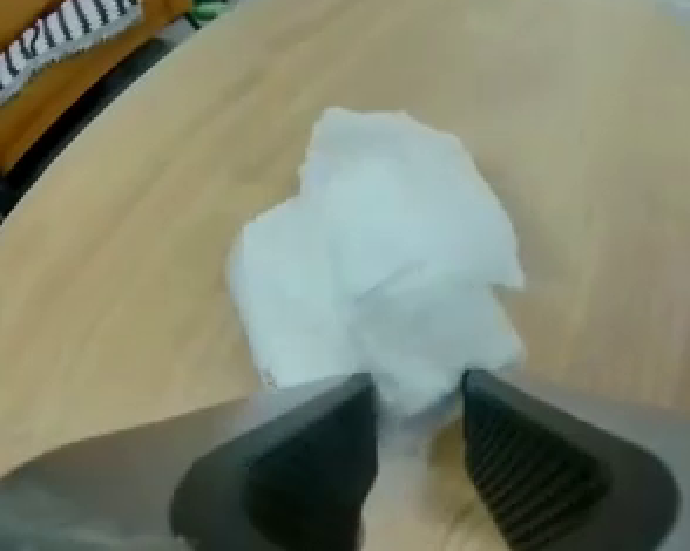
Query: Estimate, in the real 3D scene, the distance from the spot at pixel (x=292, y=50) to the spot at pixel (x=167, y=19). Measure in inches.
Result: Roughly 45.4 inches in a straight line.
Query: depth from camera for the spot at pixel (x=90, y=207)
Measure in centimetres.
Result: The camera is 26.1 centimetres from the spot at pixel (x=90, y=207).
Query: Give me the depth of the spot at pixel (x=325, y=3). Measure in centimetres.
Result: The spot at pixel (x=325, y=3) sits about 30.0 centimetres away.
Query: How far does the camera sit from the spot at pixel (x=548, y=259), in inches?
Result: Estimated at 6.3 inches.
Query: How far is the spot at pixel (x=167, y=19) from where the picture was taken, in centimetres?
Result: 100.5 centimetres or so.
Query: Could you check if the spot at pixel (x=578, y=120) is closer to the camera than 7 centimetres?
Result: No
